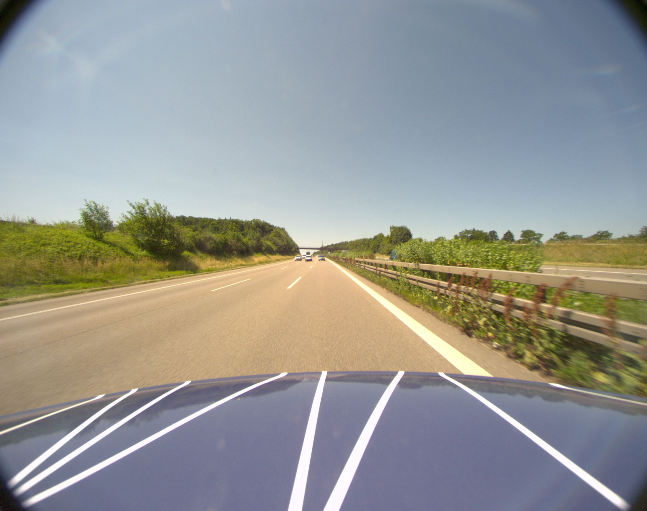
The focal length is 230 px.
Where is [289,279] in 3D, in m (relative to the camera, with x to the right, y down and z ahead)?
(-2.53, 1.55, 16.15)

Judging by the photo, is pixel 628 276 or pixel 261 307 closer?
pixel 261 307

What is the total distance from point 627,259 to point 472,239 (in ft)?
77.6

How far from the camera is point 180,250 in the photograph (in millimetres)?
27804

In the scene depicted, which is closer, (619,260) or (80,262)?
(80,262)

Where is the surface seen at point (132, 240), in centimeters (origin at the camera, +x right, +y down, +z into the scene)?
(-2220, -203, 2625)

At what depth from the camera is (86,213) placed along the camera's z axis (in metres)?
20.3

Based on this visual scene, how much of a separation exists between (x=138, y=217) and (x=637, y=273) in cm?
4294

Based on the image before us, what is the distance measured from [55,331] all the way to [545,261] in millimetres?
12329

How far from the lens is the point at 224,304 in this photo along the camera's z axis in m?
8.43

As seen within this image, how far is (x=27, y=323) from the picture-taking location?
6.67 m

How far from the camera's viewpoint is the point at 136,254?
22112mm

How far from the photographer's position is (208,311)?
7.37 metres

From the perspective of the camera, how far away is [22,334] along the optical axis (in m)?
5.62

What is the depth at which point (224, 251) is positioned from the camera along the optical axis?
146 feet

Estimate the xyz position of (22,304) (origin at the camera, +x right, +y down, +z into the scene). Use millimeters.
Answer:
(-12909, 1976, 9702)

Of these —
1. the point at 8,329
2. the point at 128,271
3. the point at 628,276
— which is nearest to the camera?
the point at 8,329

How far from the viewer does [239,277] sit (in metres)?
19.5

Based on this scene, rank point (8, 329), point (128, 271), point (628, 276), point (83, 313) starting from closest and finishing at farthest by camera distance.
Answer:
point (8, 329), point (83, 313), point (628, 276), point (128, 271)

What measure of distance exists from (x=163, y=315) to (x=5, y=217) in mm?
22187

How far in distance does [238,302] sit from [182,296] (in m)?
3.69

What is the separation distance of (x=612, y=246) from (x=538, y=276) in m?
28.9

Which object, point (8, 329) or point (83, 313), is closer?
point (8, 329)
